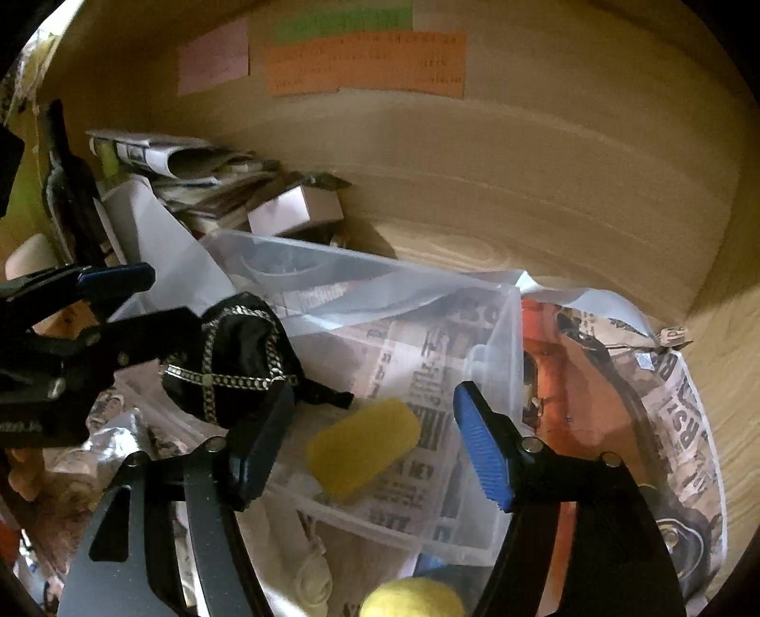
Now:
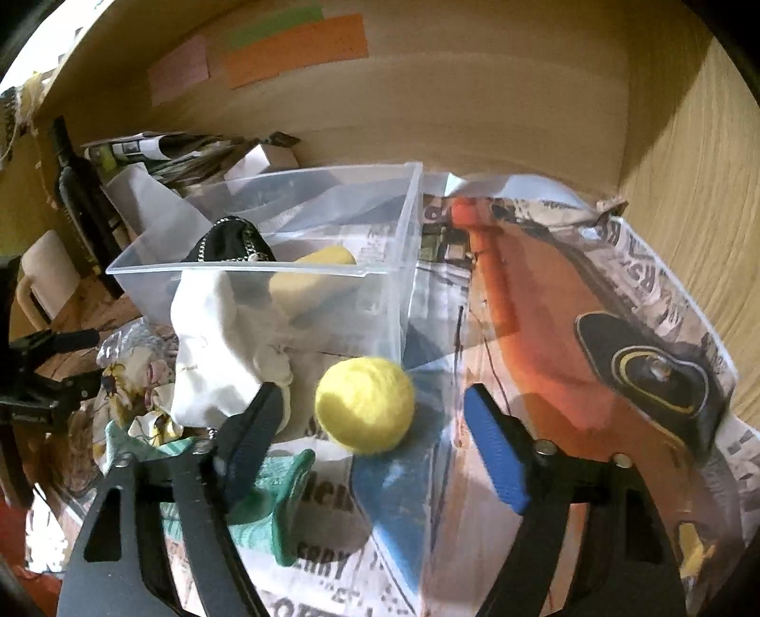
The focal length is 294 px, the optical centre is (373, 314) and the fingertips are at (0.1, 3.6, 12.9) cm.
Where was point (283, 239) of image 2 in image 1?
[314, 328]
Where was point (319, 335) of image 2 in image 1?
[359, 513]
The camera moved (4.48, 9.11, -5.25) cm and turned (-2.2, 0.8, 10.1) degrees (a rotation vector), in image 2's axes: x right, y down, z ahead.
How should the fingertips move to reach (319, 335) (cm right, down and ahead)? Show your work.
Same point in image 1: (359, 513)
Lens distortion: too large to triangulate
Depth by eye ≈ 17.4 cm
Right of the camera = (x - centre x) * depth / focal length = (319 - 373) * 17.4 / 294 = -3.2 cm
Down from the camera = (y - centre y) * depth / focal length = (335 - 314) * 17.4 / 294 = 1.2 cm
From the fingertips = (right, down, depth) - fingertips = (-3.2, 1.2, 17.4) - (0.1, 3.6, 12.9) = (-3.3, -2.4, 4.5) cm
Between the fingers? no
